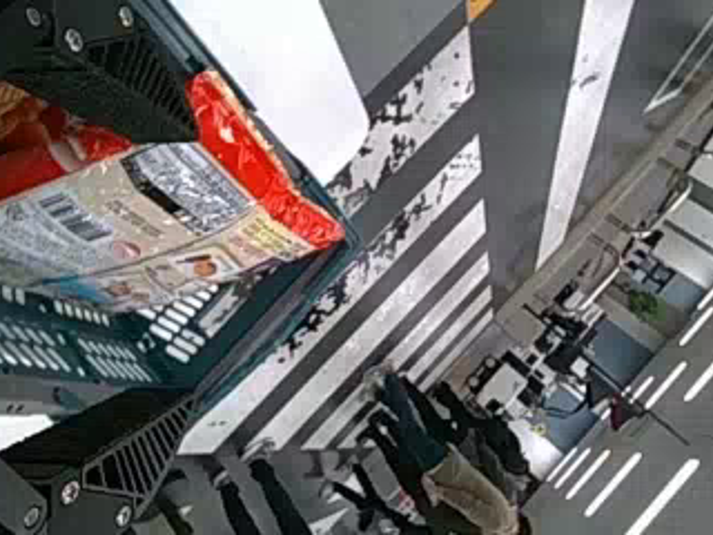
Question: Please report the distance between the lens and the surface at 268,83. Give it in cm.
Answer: About 43.4 cm.

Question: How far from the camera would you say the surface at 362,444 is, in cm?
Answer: About 547.8 cm.

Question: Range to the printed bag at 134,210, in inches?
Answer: About 9.4 in.

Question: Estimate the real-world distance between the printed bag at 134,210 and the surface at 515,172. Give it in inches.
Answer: About 131.6 in.

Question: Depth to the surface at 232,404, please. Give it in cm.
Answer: About 254.7 cm.

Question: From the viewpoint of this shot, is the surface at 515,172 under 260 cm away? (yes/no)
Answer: No.

